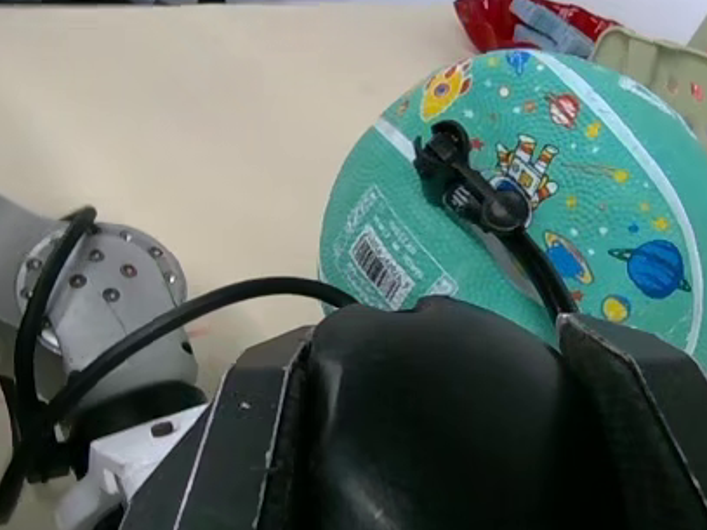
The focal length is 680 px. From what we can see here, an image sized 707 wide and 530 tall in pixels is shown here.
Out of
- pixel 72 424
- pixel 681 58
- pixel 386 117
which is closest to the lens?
pixel 72 424

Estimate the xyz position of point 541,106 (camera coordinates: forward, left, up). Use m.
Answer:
(0.233, -0.064, 0.054)

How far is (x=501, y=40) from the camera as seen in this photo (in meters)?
0.76

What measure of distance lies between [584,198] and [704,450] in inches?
6.67

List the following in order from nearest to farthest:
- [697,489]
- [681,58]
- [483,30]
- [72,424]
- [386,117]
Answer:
[697,489]
[72,424]
[386,117]
[681,58]
[483,30]

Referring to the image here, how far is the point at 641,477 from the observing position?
2.62 inches

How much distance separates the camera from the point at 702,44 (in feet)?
2.22

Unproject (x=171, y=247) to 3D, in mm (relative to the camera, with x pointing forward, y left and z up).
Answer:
(389, 102, 10)

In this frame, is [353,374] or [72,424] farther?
[72,424]

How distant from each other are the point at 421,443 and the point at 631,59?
532mm

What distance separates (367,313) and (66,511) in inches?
6.11

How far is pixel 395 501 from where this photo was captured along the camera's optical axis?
67mm

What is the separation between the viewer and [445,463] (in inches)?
2.72

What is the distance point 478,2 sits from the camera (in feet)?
2.61

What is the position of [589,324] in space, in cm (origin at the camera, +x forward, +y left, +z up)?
(8.6, -3.0, -0.8)

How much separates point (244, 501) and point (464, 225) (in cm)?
17.3

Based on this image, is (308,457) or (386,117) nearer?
(308,457)

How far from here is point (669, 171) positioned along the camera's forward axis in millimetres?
229

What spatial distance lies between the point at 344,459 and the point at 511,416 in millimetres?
19

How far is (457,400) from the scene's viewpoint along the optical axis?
74mm

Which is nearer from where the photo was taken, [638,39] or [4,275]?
[4,275]

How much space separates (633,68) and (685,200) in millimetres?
344

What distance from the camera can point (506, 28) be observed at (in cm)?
79.0
